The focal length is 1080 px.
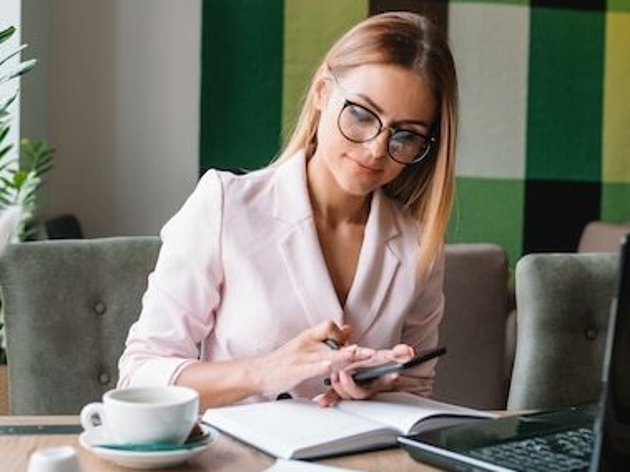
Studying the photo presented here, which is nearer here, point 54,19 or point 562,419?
point 562,419

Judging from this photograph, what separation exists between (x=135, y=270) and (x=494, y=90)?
2.35 meters

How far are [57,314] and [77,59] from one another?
199 cm

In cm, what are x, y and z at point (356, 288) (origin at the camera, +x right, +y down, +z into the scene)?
(6, 8, 168)

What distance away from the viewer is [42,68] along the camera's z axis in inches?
136

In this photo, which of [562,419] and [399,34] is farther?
[399,34]

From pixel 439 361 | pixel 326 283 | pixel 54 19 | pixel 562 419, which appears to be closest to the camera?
pixel 562 419

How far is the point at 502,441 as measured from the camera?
1.14 metres

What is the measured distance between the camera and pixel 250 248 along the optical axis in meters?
1.64

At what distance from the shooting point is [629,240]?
0.88 m

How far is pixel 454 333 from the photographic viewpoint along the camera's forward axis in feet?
7.18

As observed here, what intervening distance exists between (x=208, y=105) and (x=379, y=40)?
2166 millimetres

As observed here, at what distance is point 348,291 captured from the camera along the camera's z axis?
5.63 ft

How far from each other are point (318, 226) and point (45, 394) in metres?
0.55

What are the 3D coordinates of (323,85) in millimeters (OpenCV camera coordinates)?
(13, -236, 1701)

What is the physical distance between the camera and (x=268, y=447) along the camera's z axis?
113cm

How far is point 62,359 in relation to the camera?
1.84m

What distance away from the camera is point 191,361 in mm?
1502

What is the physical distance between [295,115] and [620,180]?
1.24m

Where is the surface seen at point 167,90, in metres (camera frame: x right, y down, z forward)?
(-0.51, -0.50, 3.72)

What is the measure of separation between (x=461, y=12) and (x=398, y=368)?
2845mm

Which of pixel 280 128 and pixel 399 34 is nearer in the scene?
pixel 399 34

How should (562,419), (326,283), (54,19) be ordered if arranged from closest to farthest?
(562,419) → (326,283) → (54,19)
